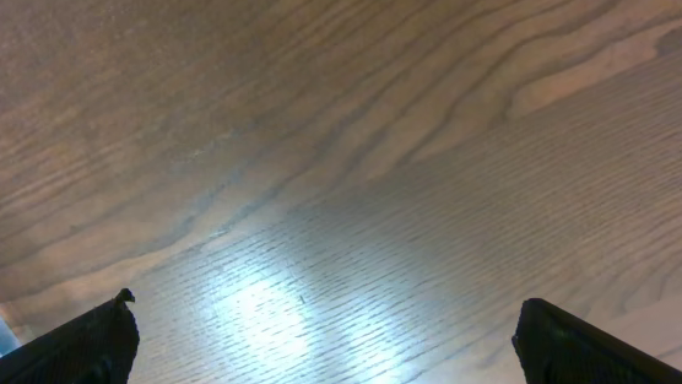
(1) Which of the spot at <670, 358> or the spot at <355, 55> is the shorter distance from the camera?
Solution: the spot at <355, 55>
(2) Assess if the spot at <671, 334> is at a larger distance from the camera than the spot at <542, 146>. Return a boolean.
Solution: true
(3) Range to the spot at <194, 151>?
Solution: 25.2 cm
(4) Tell me if the spot at <96, 276> is beyond 10 cm from the camera. Return a boolean.
Solution: true
(5) Work out how far the spot at <529, 65> is from the camera's viewpoint.
Solution: 25.6 cm
